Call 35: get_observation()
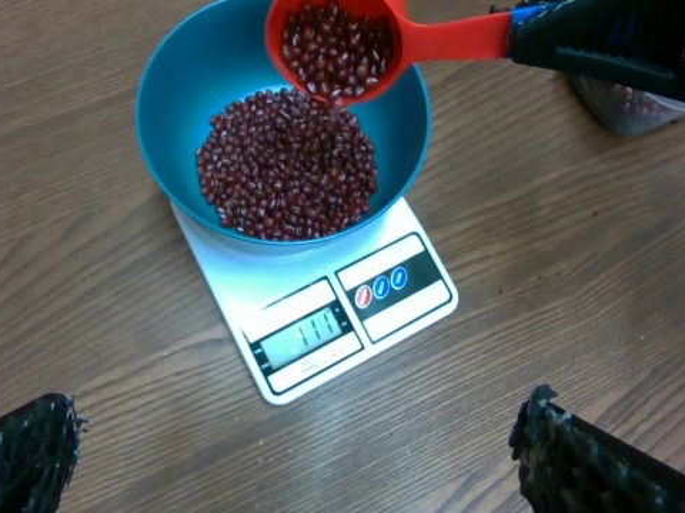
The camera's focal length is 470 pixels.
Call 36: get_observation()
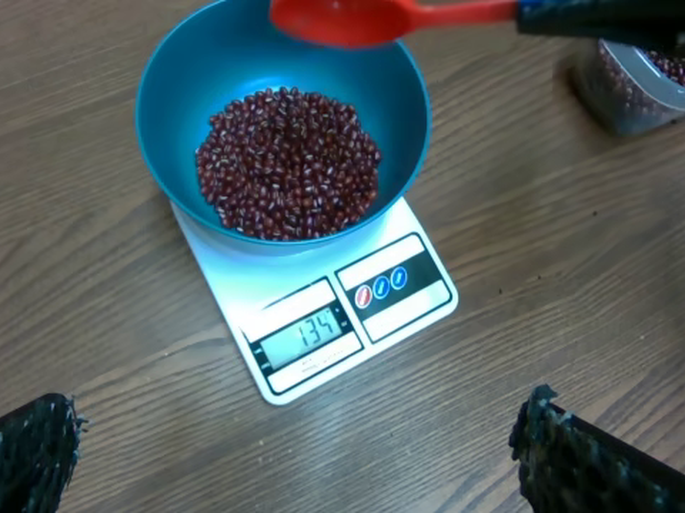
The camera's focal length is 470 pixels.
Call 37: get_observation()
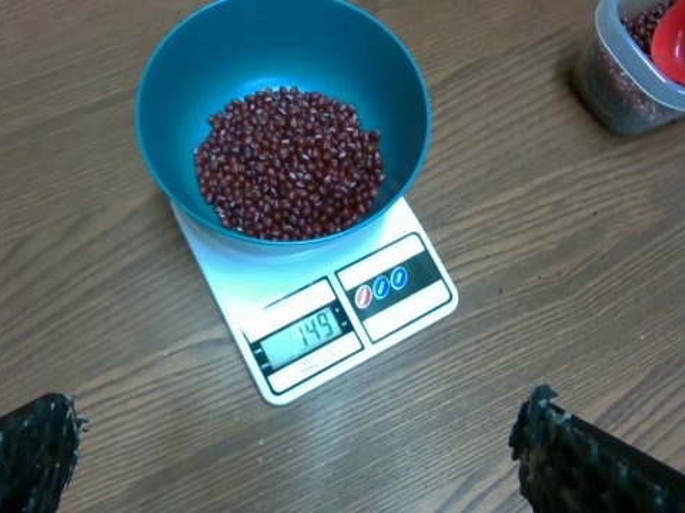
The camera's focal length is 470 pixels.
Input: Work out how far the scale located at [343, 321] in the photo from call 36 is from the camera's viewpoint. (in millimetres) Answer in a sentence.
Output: The picture puts the scale located at [343, 321] in the photo from call 36 at a depth of 318 millimetres.
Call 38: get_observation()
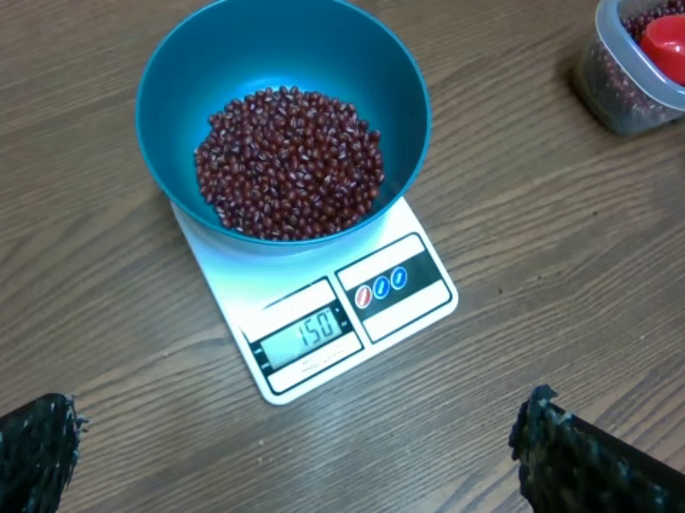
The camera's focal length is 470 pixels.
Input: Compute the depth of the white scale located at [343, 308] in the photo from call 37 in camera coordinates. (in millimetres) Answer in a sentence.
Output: Along the camera's viewing axis, the white scale located at [343, 308] in the photo from call 37 is 320 millimetres out.
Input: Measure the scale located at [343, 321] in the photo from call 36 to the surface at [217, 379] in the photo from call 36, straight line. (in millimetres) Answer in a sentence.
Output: The segment joining the scale located at [343, 321] in the photo from call 36 and the surface at [217, 379] in the photo from call 36 has a length of 95 millimetres.
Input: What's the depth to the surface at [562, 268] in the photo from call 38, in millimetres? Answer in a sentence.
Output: The surface at [562, 268] in the photo from call 38 appears at a camera distance of 372 millimetres.
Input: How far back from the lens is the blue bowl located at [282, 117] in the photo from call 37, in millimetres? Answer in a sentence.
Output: Seen from the camera, the blue bowl located at [282, 117] in the photo from call 37 lies at a depth of 320 millimetres.
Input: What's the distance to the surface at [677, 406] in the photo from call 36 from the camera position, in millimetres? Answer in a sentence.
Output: The surface at [677, 406] in the photo from call 36 lies at roughly 351 millimetres from the camera.
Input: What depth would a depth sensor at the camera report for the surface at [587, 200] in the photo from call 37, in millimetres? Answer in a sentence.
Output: From the lens, the surface at [587, 200] in the photo from call 37 is about 394 millimetres away.
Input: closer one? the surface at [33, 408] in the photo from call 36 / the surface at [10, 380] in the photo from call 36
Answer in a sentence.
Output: The surface at [33, 408] in the photo from call 36 and the surface at [10, 380] in the photo from call 36 differ in depth, and the closer of them is the surface at [33, 408] in the photo from call 36.
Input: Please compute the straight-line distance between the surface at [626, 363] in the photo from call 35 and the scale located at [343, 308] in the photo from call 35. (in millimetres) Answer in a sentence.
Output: distance from the surface at [626, 363] in the photo from call 35 to the scale located at [343, 308] in the photo from call 35 is roughly 214 millimetres
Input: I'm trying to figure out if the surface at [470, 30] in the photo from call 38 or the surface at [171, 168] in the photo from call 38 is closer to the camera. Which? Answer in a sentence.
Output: Of the surface at [470, 30] in the photo from call 38 and the surface at [171, 168] in the photo from call 38, nearest the camera position is the surface at [171, 168] in the photo from call 38.
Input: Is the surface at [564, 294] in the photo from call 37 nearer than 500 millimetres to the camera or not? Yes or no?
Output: Yes
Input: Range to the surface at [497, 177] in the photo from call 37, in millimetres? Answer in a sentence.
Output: The surface at [497, 177] in the photo from call 37 lies at roughly 389 millimetres from the camera.
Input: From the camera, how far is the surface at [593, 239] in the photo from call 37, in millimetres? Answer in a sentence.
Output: The camera depth at the surface at [593, 239] in the photo from call 37 is 383 millimetres.
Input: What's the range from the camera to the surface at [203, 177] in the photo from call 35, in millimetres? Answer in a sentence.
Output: The surface at [203, 177] in the photo from call 35 sits 306 millimetres from the camera.
